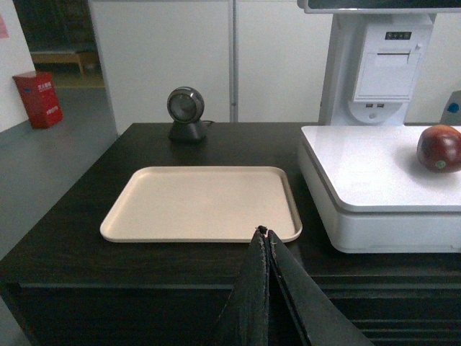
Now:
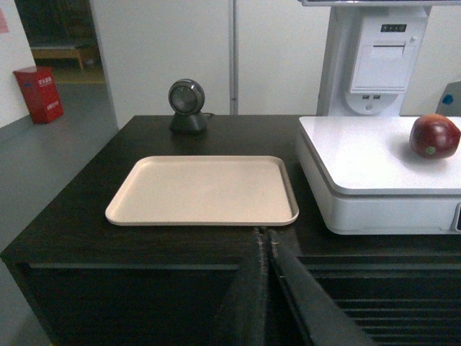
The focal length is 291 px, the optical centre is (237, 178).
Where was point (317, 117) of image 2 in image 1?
[319, 127]
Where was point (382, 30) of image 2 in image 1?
[386, 38]
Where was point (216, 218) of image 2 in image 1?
[216, 234]
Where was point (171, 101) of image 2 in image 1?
[169, 109]
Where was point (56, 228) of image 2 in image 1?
[48, 245]
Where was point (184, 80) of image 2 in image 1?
[183, 88]
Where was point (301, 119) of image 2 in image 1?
[303, 128]
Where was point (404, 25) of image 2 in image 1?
[409, 33]
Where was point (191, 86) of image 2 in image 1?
[191, 94]
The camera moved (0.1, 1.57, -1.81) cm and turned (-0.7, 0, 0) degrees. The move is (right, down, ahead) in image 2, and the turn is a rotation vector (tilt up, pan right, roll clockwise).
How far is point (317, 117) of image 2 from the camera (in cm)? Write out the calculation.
In image 1: (319, 127)
Lens distortion: small
Corrected for the turn = (319, 127) rotated by (0.7, 0, 0) degrees = (319, 123)
Shift in y = 123 - 117 = 6 px, too small to triangulate
Depth by eye ≈ 59.7 cm
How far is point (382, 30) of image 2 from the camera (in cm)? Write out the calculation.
In image 1: (386, 38)
Lens distortion: small
Corrected for the turn = (386, 38) rotated by (0.7, 0, 0) degrees = (387, 34)
Shift in x = 387 - 382 = 5 px, too small to triangulate
Depth by eye ≈ 55.5 cm
